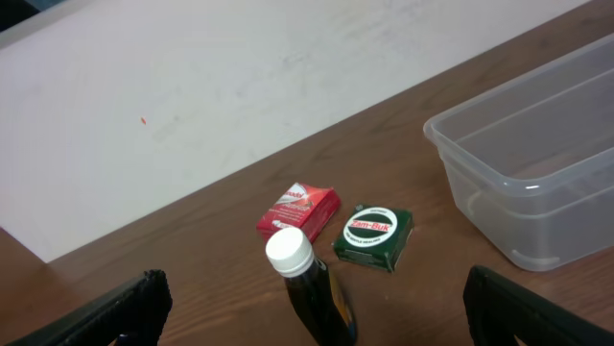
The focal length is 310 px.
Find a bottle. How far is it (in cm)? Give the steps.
Pixel: (318, 301)
Edge pixels: (290, 301), (334, 278)
Span in the image = sqrt((334 - 290)^2 + (301 - 278)^2) = 50 px
Real span: about 3.6 cm
Distance from the camera = focal length * real span / span in the image = 310 * 3.6 / 50 = 22.3 cm
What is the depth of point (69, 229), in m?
0.655
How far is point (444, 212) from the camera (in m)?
0.331
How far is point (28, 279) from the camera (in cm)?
64.2
